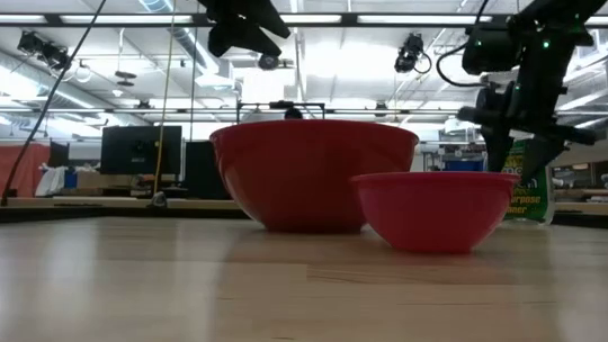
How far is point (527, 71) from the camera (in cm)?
49.2
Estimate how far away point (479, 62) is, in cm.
53.7
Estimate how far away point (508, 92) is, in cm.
53.1
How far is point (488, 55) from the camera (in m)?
0.52
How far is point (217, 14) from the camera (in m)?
0.49
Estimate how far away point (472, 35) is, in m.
0.54
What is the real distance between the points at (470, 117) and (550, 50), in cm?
12.9
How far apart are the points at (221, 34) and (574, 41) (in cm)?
46.3
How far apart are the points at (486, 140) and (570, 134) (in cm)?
11.4
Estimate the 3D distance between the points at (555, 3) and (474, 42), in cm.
10.2
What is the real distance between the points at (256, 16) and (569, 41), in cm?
39.8
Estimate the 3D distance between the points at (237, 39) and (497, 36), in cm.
36.3
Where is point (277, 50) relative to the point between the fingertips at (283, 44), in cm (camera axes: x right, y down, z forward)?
-0.9, 0.2, 1.9
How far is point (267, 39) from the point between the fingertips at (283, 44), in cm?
3.3
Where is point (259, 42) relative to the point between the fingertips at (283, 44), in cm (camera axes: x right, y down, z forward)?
-3.3, -0.8, 1.6
